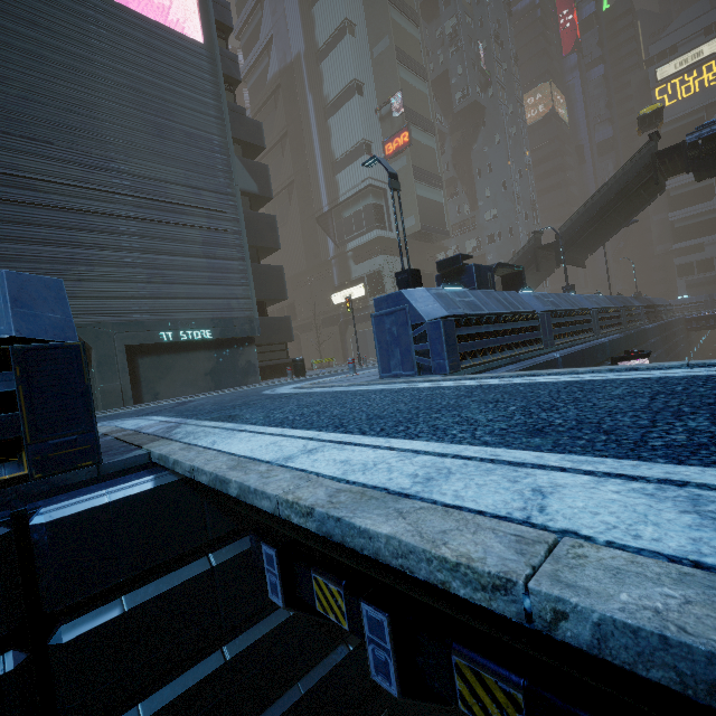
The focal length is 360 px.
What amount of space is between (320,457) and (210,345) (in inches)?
549

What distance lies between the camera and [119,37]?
13.6 m

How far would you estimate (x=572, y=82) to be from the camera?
6994 centimetres

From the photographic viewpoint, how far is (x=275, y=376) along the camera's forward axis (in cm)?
2006

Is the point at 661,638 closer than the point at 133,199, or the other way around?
the point at 661,638

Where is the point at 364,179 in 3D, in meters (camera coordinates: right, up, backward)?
(0.62, 17.88, -35.88)

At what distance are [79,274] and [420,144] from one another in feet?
117

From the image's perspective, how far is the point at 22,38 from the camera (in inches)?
458

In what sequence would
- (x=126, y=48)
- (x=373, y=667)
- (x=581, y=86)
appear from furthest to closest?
(x=581, y=86) > (x=126, y=48) > (x=373, y=667)

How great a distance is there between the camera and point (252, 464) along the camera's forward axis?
2.47 m

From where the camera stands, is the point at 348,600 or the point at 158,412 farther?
the point at 158,412

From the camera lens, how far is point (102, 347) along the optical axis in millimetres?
12305

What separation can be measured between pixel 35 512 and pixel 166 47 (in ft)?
62.7

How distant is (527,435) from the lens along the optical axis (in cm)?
229

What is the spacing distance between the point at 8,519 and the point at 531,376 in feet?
19.7

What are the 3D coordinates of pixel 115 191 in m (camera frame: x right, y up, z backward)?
(-8.81, 6.04, -13.02)

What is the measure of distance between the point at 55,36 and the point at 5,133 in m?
4.21

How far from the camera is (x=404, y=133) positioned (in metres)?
35.3

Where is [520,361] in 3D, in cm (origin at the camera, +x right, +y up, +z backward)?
(454, -11, -998)

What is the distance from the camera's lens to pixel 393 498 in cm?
158

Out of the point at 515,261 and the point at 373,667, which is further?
the point at 515,261

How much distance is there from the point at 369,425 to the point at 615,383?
259 centimetres

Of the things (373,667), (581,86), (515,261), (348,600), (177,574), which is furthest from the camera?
(581,86)
